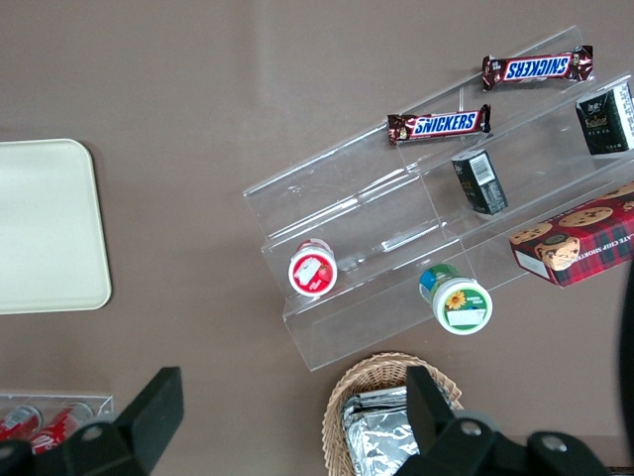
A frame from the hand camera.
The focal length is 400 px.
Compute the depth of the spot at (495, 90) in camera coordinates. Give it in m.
0.55 m
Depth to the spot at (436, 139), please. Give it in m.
0.54 m
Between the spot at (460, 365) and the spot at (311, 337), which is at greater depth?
the spot at (460, 365)
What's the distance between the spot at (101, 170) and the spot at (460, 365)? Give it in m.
0.62 m
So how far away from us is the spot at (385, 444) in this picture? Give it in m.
0.53 m
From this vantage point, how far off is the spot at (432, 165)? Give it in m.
0.56 m
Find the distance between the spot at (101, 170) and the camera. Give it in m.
0.57 m
